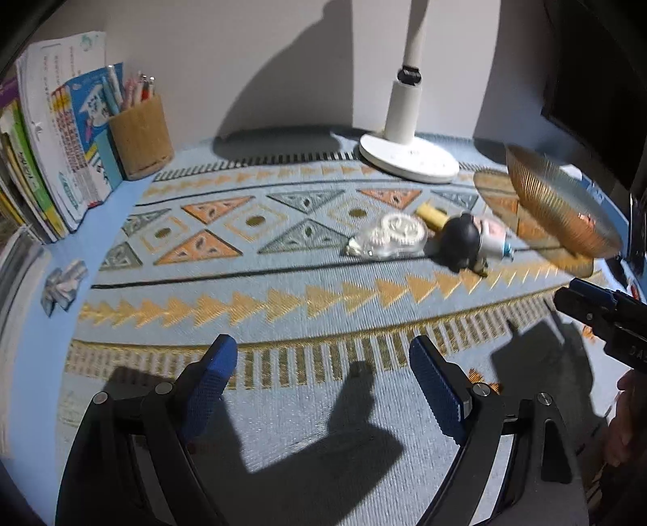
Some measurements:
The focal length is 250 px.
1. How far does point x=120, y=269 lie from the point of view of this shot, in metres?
~0.180 metres
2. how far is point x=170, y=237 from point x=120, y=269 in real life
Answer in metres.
~0.062 metres
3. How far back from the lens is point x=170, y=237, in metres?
~0.209 metres
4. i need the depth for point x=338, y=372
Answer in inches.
~5.5 inches
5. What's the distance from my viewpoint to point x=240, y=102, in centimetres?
~32.2 centimetres
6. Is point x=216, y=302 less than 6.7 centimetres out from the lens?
no
